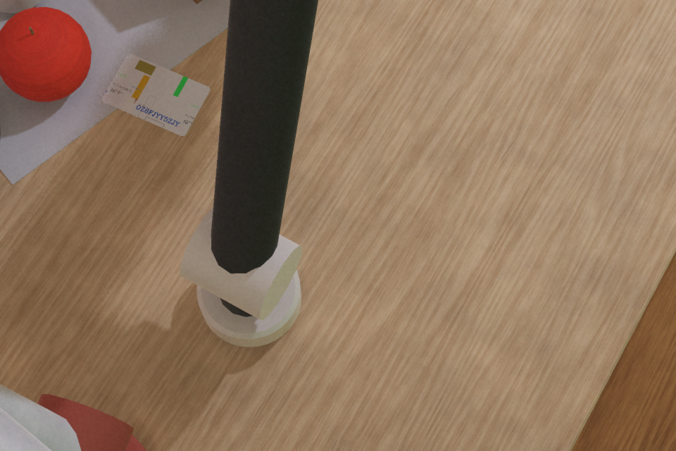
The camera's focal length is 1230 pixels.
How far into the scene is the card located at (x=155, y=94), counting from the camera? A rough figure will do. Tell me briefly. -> Depth: 1126 mm.
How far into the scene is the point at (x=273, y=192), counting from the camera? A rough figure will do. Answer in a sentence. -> It's roughly 849 mm from the lens.
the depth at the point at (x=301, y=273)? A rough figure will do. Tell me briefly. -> Somewhere near 1071 mm.
